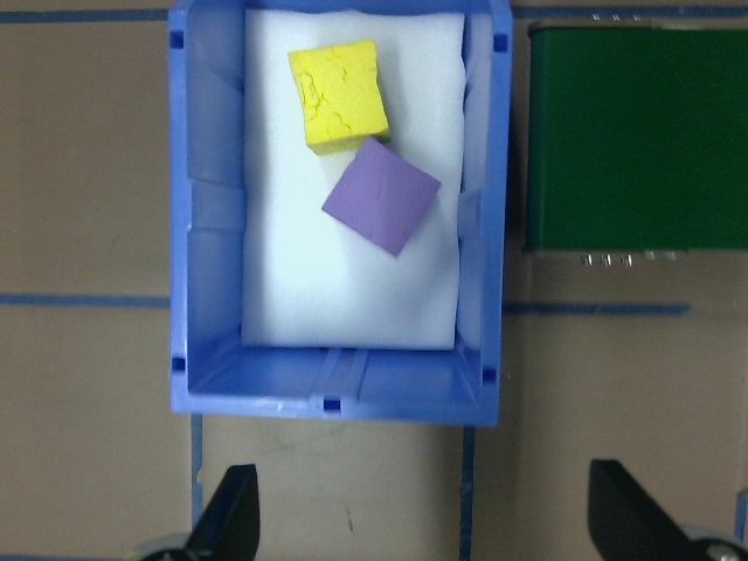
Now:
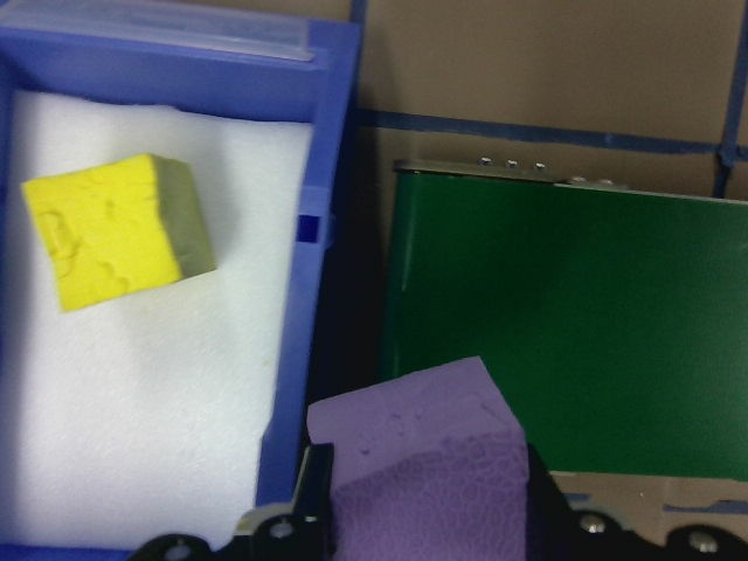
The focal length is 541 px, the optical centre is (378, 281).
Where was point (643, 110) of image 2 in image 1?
out of view
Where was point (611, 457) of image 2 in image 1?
[727, 227]
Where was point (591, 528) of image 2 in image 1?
on the gripper
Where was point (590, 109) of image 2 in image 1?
out of view
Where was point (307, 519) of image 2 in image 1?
on the gripper
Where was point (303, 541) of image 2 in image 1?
on the gripper
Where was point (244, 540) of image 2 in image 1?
on the gripper
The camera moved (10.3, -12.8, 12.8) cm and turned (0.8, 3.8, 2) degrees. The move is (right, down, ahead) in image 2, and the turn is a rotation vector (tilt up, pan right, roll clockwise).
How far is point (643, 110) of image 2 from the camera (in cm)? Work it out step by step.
In image 1: out of view, so can't triangulate
Estimated depth ≈ 32.2 cm
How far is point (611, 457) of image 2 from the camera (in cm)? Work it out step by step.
In image 1: (727, 227)
Lens distortion: small
Corrected for the turn = (727, 227) rotated by (-0.8, -3.8, -2) degrees = (676, 226)
Parallax in y = 226 - 457 = -231 px
Pixels from centre = 226 - 281 = -55 px
Depth = (focal length * move down - pixels from centre * move ahead) / parallax = (541 * (-12.8) - (-55) * 12.8) / (-231) = (-6924.8 - (-704)) / (-231) = -6220.8 / (-231) = 26.9 cm
